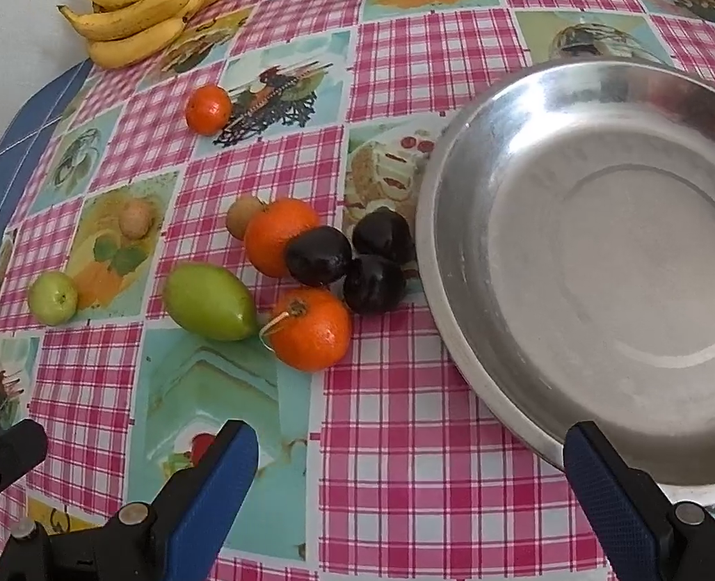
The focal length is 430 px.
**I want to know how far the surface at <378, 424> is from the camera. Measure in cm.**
Around 18.0 cm.

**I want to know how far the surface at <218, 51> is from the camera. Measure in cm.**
Around 35.7 cm.

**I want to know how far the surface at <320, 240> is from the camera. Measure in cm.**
Around 18.4 cm.

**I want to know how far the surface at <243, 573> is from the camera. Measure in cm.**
Around 16.6 cm.

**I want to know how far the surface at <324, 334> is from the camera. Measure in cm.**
Around 17.6 cm.

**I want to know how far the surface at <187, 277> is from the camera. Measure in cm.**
Around 20.3 cm.

